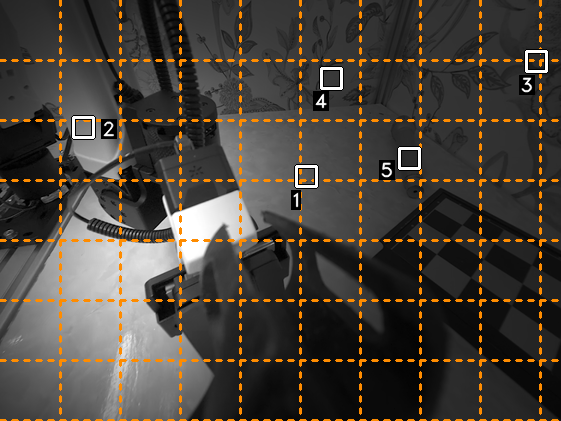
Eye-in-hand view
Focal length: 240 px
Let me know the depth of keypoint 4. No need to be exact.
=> 25 in
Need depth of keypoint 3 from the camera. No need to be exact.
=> 14 in
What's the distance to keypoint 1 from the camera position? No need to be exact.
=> 17 in
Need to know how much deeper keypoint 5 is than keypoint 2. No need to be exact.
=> 9 in
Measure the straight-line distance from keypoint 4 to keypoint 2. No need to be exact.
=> 24 in
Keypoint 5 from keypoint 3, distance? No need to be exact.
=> 9 in
